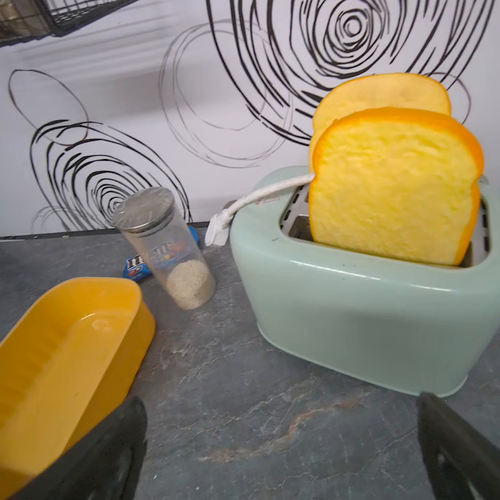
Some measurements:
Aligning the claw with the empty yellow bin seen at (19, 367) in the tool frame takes 33 cm left and 19 cm down.
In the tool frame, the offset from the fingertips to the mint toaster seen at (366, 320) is 6 cm right, 5 cm down and 11 cm forward.
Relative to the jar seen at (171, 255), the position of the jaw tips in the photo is lower.
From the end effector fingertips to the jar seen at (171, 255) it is 27 cm.
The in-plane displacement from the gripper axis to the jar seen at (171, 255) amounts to 13 cm left and 7 cm down.
